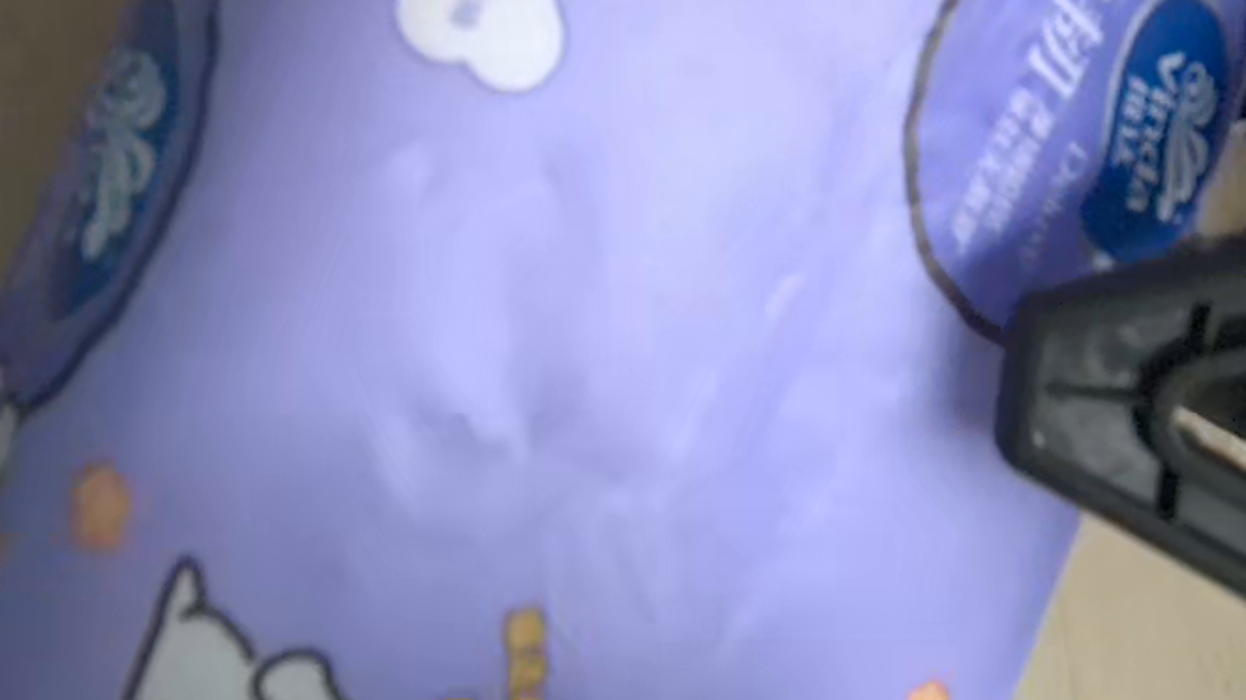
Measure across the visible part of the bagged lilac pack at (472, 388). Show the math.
Actual size ≈ 9.1 cm
Opposite edges: (39, 218), (1039, 611)
Size in the image = √((1039 − 39)² + (611 − 218)²) = 1074 px
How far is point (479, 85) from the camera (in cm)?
8.9
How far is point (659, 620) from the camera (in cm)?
10.0
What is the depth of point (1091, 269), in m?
0.115
